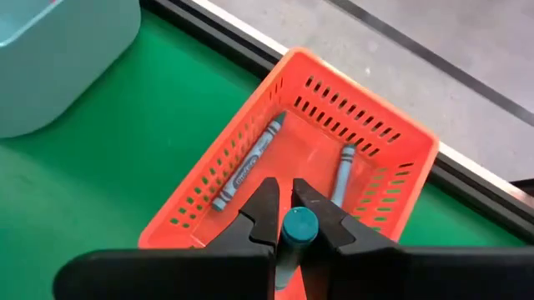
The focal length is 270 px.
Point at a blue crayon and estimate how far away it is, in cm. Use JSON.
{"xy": [225, 196], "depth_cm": 18.6}
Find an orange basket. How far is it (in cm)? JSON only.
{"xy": [338, 116], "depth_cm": 19.8}
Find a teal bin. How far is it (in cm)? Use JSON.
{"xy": [65, 37], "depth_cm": 15.4}
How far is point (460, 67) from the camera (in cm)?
135.7
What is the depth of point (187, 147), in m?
0.20
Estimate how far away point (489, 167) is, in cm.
119.0
